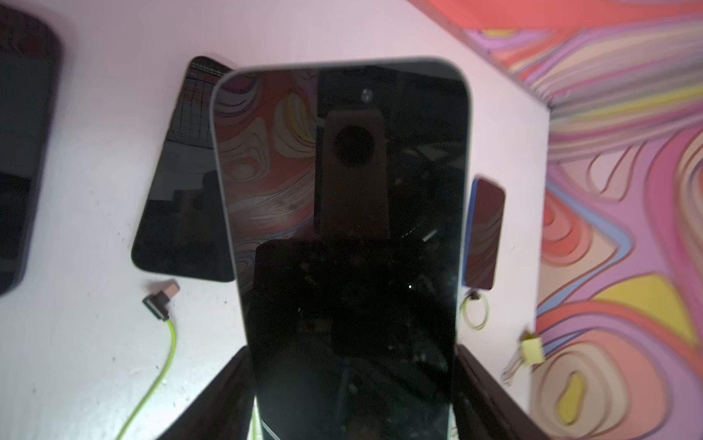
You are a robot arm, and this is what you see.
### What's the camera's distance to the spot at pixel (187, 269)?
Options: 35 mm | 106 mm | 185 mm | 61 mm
185 mm

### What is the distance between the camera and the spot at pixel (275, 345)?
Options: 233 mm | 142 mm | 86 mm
86 mm

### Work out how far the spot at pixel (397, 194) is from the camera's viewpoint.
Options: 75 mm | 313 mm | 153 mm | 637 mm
75 mm

